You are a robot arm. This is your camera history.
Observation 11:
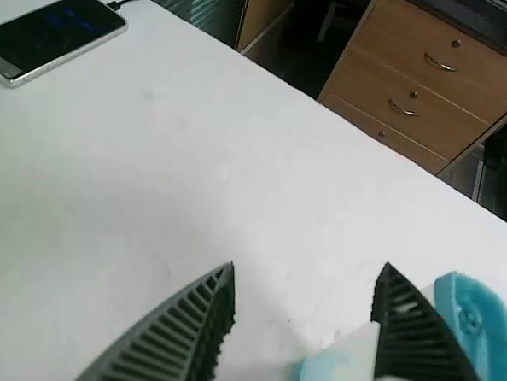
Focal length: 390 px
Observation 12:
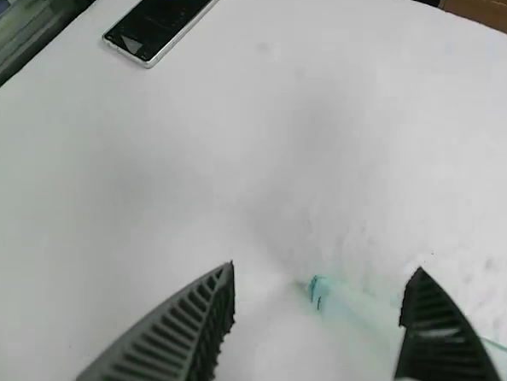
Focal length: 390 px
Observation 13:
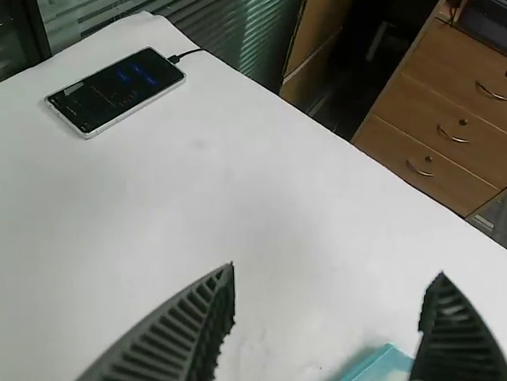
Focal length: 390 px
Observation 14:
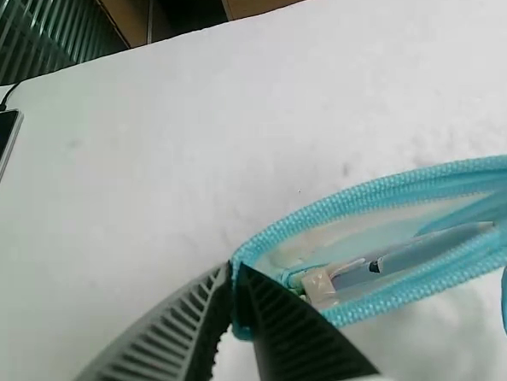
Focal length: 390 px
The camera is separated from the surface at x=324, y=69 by 13.3 inches.
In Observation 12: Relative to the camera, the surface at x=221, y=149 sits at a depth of 14.0 inches.
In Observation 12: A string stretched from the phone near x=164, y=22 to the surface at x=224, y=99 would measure 4.0 inches.
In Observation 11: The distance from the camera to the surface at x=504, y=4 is 41.6 inches.
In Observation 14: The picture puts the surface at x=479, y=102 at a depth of 12.1 inches.
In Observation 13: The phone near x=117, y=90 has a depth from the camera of 16.7 inches.
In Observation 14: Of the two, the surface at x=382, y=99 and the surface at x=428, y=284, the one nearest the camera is the surface at x=428, y=284.
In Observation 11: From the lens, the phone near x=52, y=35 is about 14.6 inches away.
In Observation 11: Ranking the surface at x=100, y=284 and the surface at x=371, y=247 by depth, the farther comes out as the surface at x=371, y=247.
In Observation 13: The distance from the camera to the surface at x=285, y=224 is 16.5 inches.
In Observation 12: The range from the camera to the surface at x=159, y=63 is 14.9 inches.
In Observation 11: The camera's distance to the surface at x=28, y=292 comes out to 11.1 inches.
